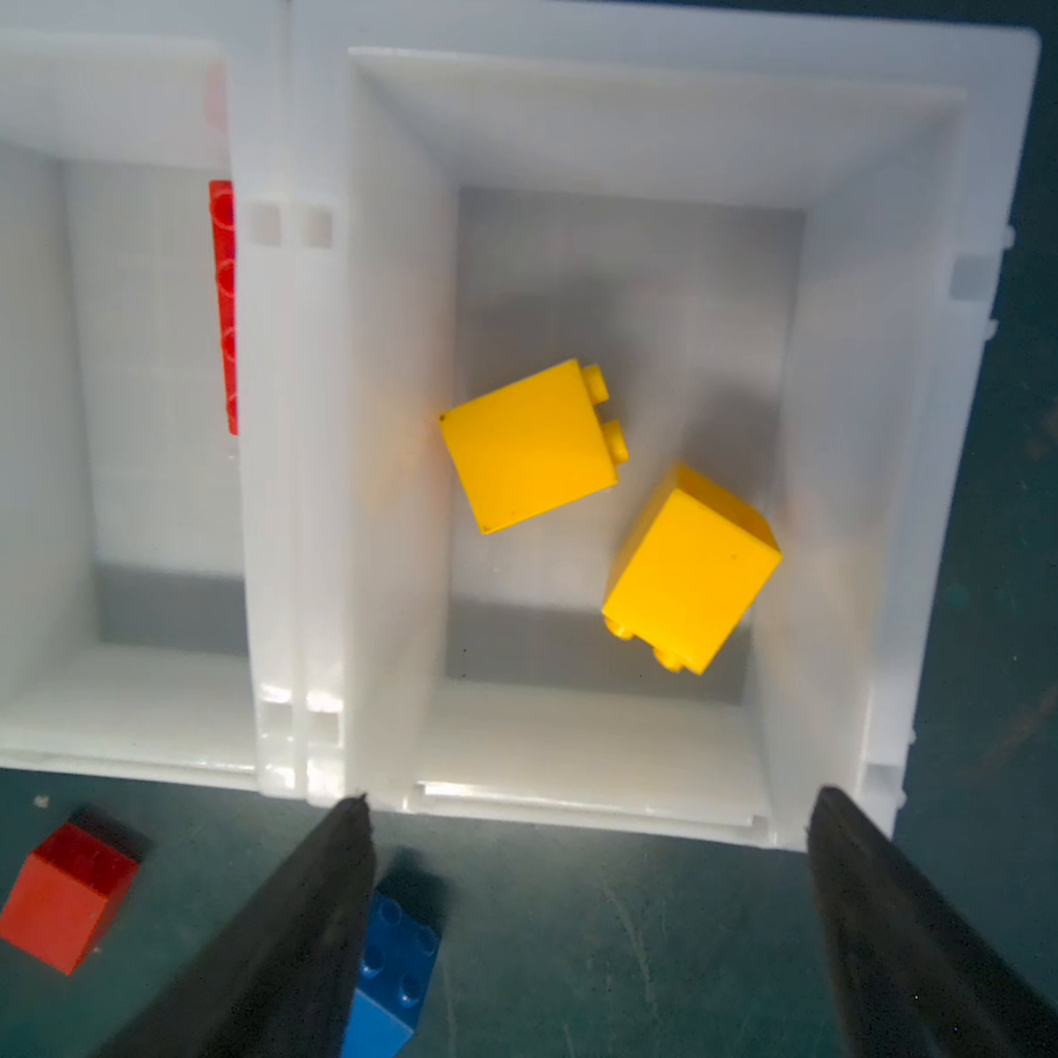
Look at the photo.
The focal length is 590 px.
Operator: With the yellow lego at (x=534, y=453) as the goal, is the required motion of the small red lego at (x=76, y=875) to the left or to the right in the image?
Robot: right
Operator: Direction check: does moving the blue brick at (x=399, y=953) to the small red lego at (x=76, y=875) mean going left or right in the image?
Robot: left
Operator: Taking the blue brick at (x=399, y=953) as the starting point, is the yellow lego at (x=534, y=453) up or down in the frame?
Robot: up
Operator: Take the yellow lego at (x=534, y=453) as the reference point: in the frame, is the small red lego at (x=76, y=875) up or down from it?
Robot: down
